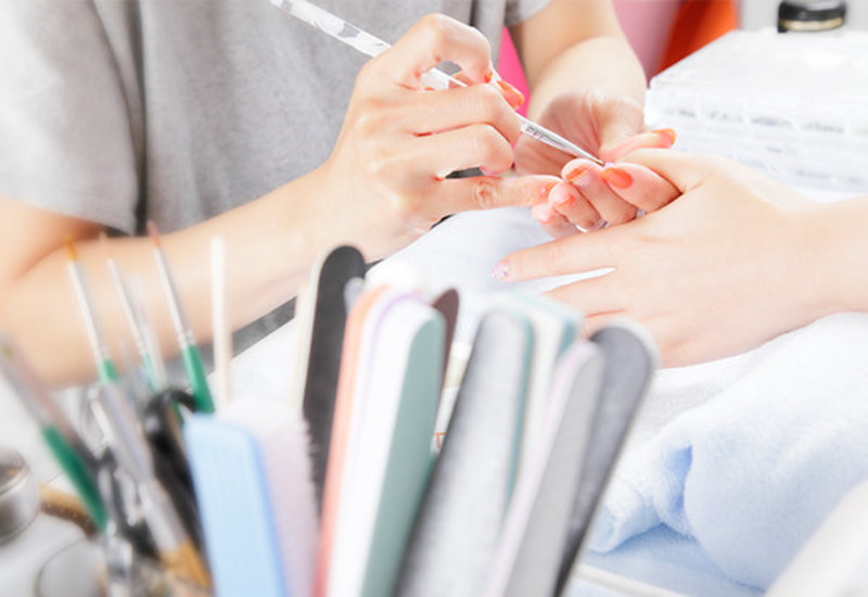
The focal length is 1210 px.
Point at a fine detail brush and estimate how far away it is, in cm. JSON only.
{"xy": [182, 328], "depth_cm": 47.1}
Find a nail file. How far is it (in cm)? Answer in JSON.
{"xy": [323, 348], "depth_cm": 49.3}
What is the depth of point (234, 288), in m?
0.732
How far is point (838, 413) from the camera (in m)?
0.649
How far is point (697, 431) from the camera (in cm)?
64.3
